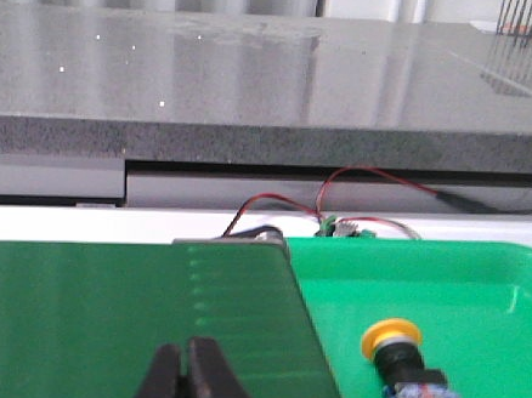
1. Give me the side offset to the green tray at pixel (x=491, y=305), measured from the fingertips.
right: 23.6 cm
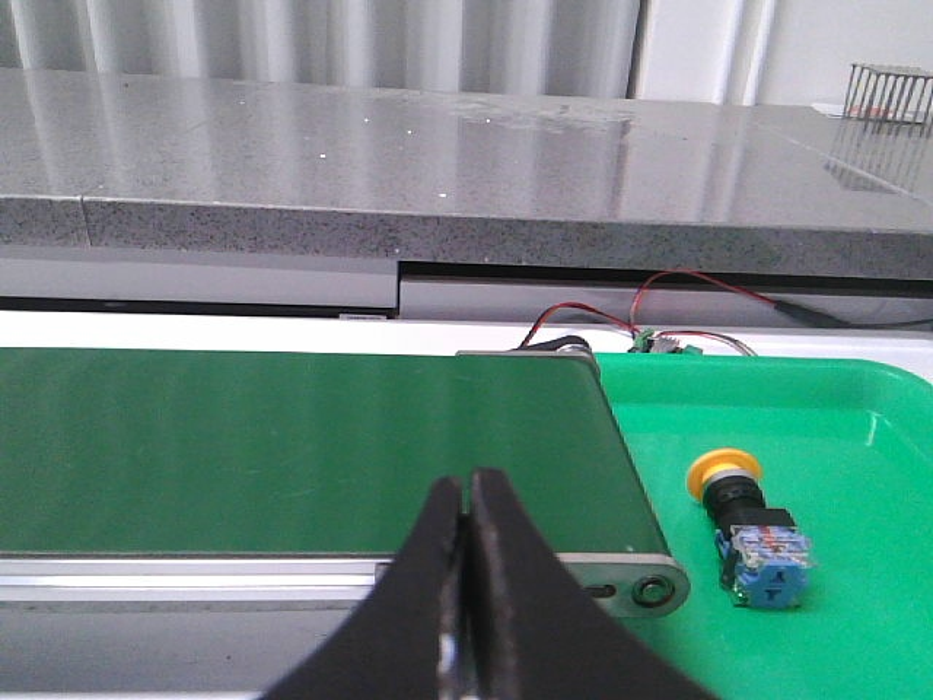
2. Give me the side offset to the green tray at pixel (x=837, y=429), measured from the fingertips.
right: 23.8 cm
